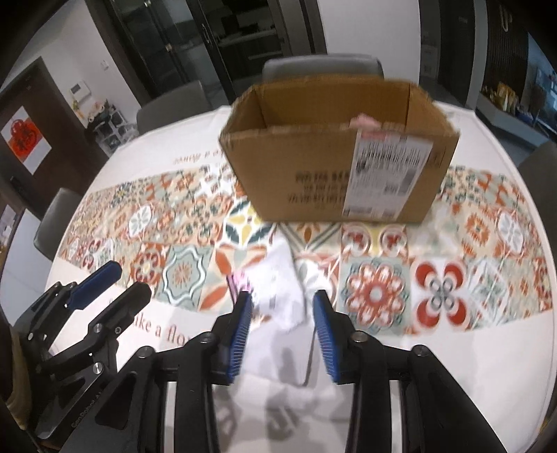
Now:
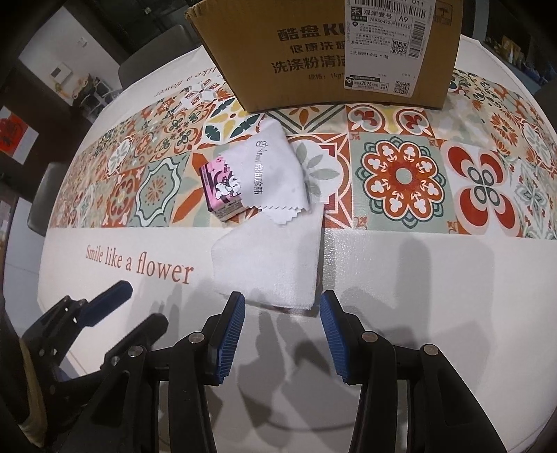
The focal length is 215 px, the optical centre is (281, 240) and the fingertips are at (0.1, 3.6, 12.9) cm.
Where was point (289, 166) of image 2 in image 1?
[294, 290]
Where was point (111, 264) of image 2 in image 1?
[139, 326]
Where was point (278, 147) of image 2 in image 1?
[287, 272]
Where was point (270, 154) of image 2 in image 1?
[281, 278]
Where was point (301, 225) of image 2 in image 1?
[299, 333]
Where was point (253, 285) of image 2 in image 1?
[264, 372]
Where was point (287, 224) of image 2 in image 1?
[290, 332]
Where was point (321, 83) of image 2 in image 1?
[324, 212]
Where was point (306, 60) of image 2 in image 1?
[314, 196]
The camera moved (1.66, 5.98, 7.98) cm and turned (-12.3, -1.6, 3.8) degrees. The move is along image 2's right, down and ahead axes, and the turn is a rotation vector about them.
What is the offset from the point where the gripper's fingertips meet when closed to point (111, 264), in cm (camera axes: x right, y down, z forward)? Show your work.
In image 1: (139, 326)
Lens distortion: too large to triangulate
Depth ≈ 22.6 cm
Right of the camera ≈ -23.4 cm
Down from the camera ≈ 3.4 cm
Offset = (right, down, depth) − fingertips = (-23.4, 3.4, 22.6) − (0.1, 3.6, 12.9) = (-23.5, -0.2, 9.7) cm
Between the fingers? no
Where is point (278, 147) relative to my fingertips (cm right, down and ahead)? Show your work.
In image 1: (287, 272)
Lens distortion: too large to triangulate
Depth ≈ 16.1 cm
Right of the camera ≈ -0.2 cm
Down from the camera ≈ -7.4 cm
Offset = (right, down, depth) − fingertips = (-0.2, -7.4, 16.1) − (0.1, 3.6, 12.9) = (-0.3, -11.0, 3.2) cm
Between the fingers? no
